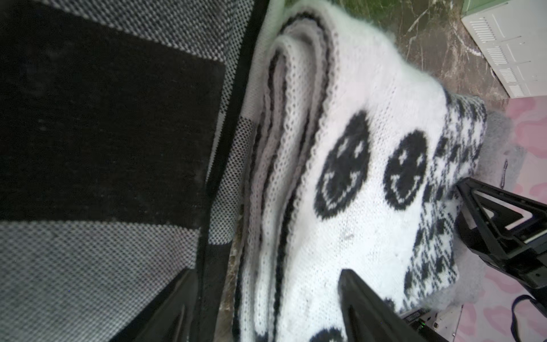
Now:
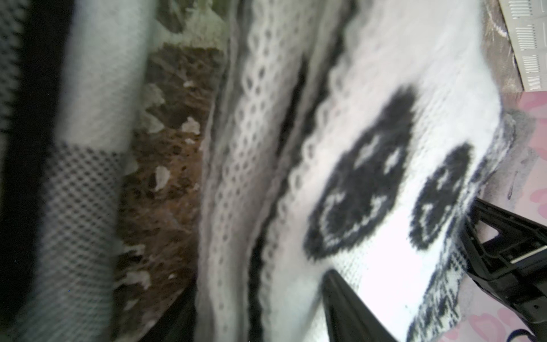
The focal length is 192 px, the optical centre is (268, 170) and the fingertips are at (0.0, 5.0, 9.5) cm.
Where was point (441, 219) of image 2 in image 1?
[413, 186]
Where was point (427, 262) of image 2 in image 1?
[408, 220]
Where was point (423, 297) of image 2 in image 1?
[412, 250]
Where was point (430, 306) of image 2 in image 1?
[426, 262]
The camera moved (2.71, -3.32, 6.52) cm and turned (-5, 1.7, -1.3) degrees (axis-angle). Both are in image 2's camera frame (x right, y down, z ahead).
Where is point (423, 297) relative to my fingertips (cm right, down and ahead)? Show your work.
Same point in image 1: (412, 250)
Lens distortion: small
Corrected for the turn = (412, 250) rotated by (5, -1.7, 1.3) degrees = (397, 233)
Shift in y = 233 - 297 = -64 px
Pixels from centre = 233 - 170 = 63 px
Depth = (focal length × move down - pixels from centre × move ahead) / shift = (192 × (-3.32) - 63 × 6.52) / (-64) = (-637.44 - 410.76) / (-64) = -1048.2 / (-64) = 16.4 cm
Right of the camera ≈ 13.4 cm
Down from the camera ≈ 10.2 cm
Offset = (right, down, depth) - fingertips = (13.4, 10.2, 16.4) - (0.0, 5.0, 9.5) = (13.4, 5.2, 6.9) cm
Between the fingers? no
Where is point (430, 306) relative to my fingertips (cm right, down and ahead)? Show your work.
Same point in image 1: (426, 262)
Lens distortion: small
Corrected for the turn = (426, 262) rotated by (5, -1.7, 1.3) degrees = (409, 244)
Shift in y = 244 - 306 = -62 px
Pixels from centre = 244 - 170 = 74 px
Depth = (focal length × move down - pixels from centre × move ahead) / shift = (192 × (-3.32) - 74 × 6.52) / (-62) = (-637.44 - 482.48) / (-62) = -1119.92 / (-62) = 18.1 cm
Right of the camera ≈ 15.5 cm
Down from the camera ≈ 12.1 cm
Offset = (right, down, depth) - fingertips = (15.5, 12.1, 18.1) - (0.0, 5.0, 9.5) = (15.5, 7.1, 8.6) cm
Between the fingers? no
